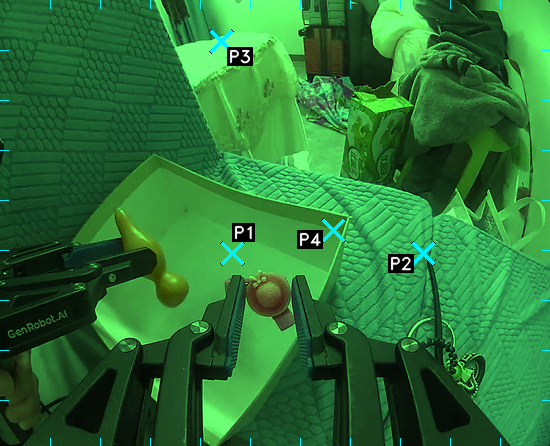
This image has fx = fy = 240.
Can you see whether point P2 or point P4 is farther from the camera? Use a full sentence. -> Depth comparison of point P2 and point P4: the farther is point P2.
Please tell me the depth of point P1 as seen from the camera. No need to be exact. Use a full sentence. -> From where the picture was taken, point P1 is about 284 millimeters away.
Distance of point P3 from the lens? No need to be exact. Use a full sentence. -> Point P3 appears at a camera distance of 471 millimeters.
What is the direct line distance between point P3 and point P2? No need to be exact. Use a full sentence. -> The vector from point P3 to point P2 has a length of 631 millimeters.
